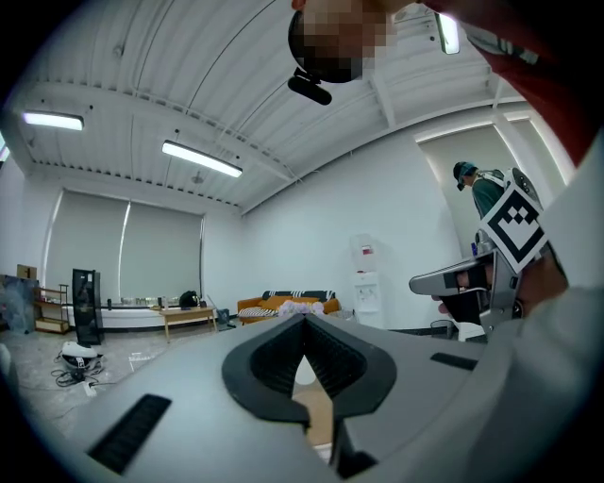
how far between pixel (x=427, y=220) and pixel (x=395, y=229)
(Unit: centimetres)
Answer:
Pixel (x=427, y=220) and pixel (x=395, y=229) sit about 39.8cm from each other.
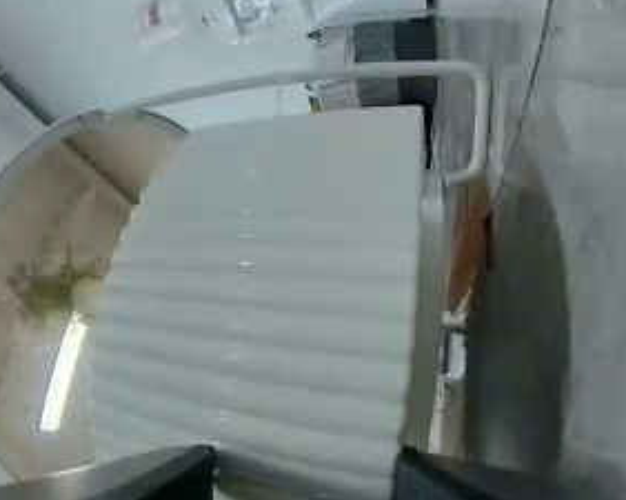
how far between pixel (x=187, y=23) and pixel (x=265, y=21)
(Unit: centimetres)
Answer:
Pixel (x=187, y=23) and pixel (x=265, y=21) sit about 35.1cm from each other.
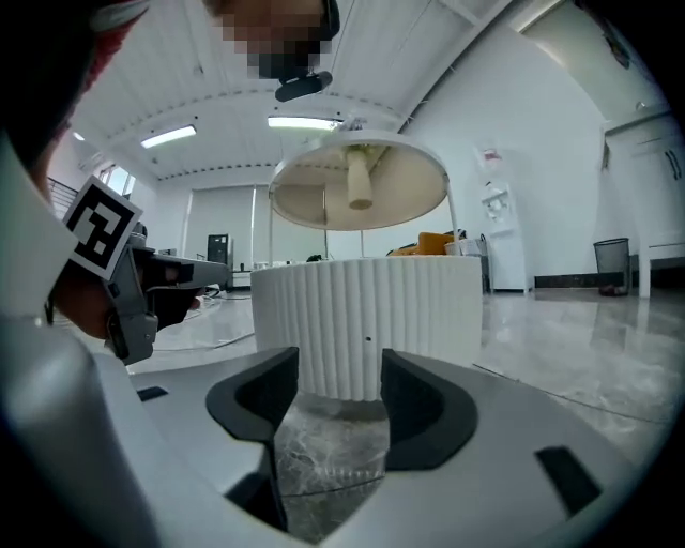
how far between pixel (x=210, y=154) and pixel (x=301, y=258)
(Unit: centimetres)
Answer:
Pixel (x=210, y=154) and pixel (x=301, y=258) sit about 302.8cm from each other.
